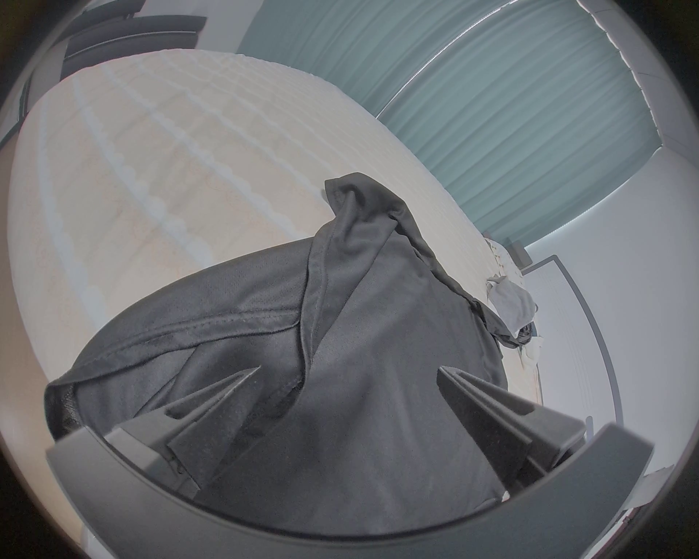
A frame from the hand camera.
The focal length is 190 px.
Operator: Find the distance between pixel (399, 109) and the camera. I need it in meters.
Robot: 1.09 m
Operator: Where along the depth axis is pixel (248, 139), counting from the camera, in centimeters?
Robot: 19 cm
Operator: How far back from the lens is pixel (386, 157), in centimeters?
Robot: 51 cm
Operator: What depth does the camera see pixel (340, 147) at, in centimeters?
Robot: 34 cm
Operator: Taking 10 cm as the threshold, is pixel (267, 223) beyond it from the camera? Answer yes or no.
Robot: yes
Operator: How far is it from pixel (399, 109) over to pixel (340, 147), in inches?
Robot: 52 in
